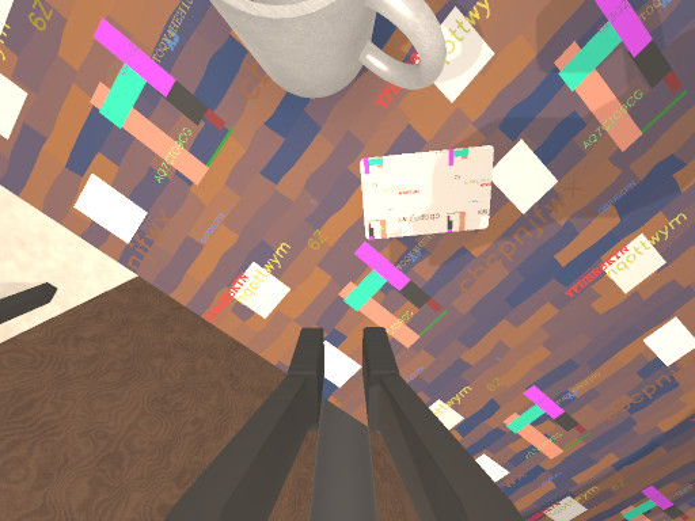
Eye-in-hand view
- point (297, 238) camera depth: 18.7 centimeters
- point (652, 246) to the card seen at (426, 191) straight line: 17.1 centimeters
- estimated depth of point (41, 375): 35.3 centimeters
- straight-line distance point (41, 375) to point (297, 238): 44.4 centimeters
- range to point (686, 134): 16.7 centimeters
- closer to camera (point (348, 341) vs the card seen at (426, 191)): the card seen at (426, 191)
- lens-to-point (652, 246) distance: 19.0 centimeters
- point (443, 223) distance from viewpoint: 18.3 centimeters
